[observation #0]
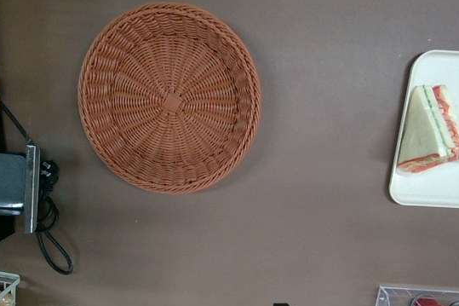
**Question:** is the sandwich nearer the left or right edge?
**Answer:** Right.

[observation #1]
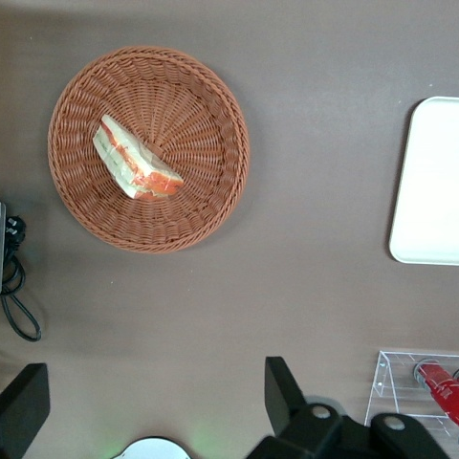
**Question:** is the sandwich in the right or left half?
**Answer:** Left.

